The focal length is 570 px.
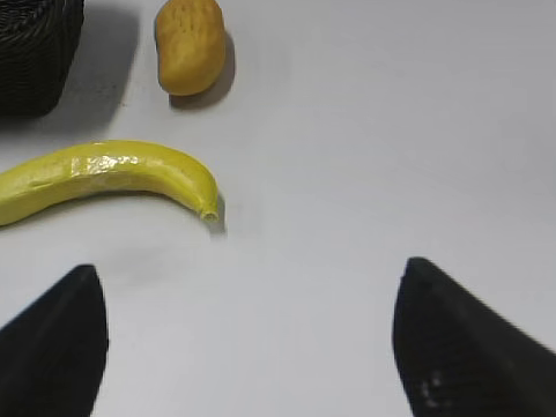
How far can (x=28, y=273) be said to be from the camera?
0.399m

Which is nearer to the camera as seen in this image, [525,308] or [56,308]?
[56,308]

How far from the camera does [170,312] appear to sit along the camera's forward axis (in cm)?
37.9

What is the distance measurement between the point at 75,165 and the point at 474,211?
291 millimetres

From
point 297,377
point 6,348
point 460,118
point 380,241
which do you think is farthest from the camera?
point 460,118

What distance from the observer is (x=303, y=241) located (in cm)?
40.8

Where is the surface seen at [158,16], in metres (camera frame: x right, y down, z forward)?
(-0.109, -0.176, 0.514)

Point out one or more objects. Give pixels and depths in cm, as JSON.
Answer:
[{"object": "banana", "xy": [89, 179], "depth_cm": 40.9}, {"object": "orange-yellow fruit", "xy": [191, 42], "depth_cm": 47.1}]

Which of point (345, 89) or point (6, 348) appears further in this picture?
point (345, 89)

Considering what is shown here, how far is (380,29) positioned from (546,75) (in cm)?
15.5

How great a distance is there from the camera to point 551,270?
15.21 inches

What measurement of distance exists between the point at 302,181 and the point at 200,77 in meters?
0.126

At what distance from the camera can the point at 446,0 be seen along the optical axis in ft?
1.918

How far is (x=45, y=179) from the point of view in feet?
1.324

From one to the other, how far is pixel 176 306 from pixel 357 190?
0.161 meters

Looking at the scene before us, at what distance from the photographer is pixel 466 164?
1.459ft

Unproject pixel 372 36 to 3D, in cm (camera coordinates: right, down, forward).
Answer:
(9.2, -16.7, 55.0)

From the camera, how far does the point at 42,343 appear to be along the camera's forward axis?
86mm
